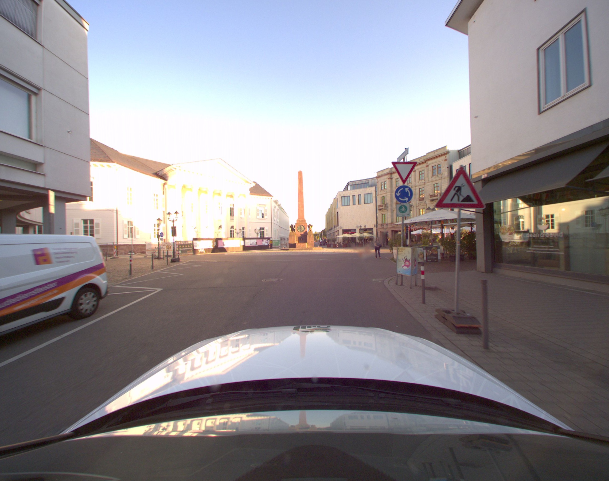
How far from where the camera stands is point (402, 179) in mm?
7426

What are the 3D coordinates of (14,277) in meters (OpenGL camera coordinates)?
(-4.72, -0.60, -3.66)

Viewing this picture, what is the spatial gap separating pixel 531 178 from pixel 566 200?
7.70 ft

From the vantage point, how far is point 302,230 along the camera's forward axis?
3322 cm

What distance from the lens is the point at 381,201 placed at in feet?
173

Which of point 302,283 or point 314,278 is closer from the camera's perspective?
point 302,283

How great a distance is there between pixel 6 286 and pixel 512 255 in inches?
982

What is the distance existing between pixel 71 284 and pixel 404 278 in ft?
30.8

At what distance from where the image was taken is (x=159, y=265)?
16094 mm

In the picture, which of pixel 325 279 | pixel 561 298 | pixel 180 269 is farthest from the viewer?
pixel 180 269

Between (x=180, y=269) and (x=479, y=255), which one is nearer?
(x=479, y=255)

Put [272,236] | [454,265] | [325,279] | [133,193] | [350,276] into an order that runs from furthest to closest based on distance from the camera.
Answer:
[272,236] → [133,193] → [454,265] → [350,276] → [325,279]

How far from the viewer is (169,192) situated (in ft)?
137

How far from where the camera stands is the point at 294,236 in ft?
107

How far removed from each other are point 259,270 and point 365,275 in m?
5.33

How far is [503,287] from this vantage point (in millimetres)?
6716

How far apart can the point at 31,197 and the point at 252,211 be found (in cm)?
4862

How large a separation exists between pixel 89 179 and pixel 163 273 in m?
5.30

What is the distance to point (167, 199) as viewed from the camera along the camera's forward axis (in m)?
41.4

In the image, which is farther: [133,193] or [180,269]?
[133,193]

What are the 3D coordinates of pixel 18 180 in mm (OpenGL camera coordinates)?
(-9998, 2003, -7852)

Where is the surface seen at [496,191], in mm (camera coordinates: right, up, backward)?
(6781, 1715, -8244)

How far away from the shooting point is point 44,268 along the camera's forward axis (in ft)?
13.6
